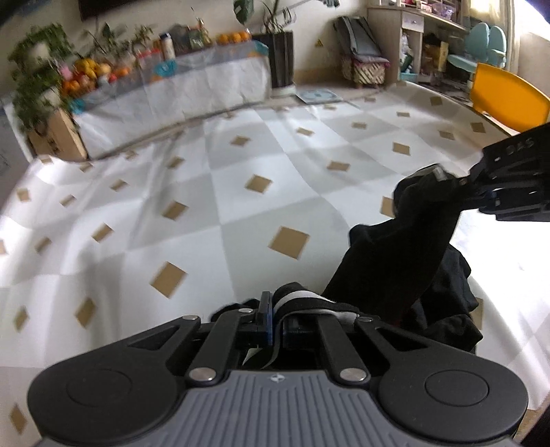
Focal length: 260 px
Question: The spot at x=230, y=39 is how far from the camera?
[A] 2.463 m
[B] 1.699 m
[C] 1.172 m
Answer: [C]

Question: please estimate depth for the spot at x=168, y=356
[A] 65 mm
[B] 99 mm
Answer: [A]

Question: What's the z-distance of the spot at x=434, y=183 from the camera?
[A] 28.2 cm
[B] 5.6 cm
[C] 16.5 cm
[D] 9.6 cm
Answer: [C]

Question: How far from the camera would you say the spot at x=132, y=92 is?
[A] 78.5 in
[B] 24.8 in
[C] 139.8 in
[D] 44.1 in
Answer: [D]

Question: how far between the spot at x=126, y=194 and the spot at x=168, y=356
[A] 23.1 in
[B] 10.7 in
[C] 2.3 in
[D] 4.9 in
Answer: [A]

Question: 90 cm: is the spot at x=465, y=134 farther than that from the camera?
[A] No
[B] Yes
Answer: [A]

